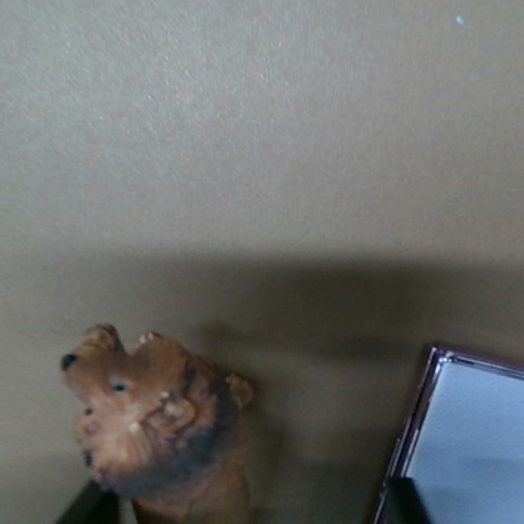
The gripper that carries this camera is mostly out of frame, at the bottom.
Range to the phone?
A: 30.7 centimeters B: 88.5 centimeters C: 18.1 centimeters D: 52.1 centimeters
C: 18.1 centimeters
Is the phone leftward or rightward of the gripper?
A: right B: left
A: right
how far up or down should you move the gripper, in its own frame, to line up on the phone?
up: 0.7 centimeters
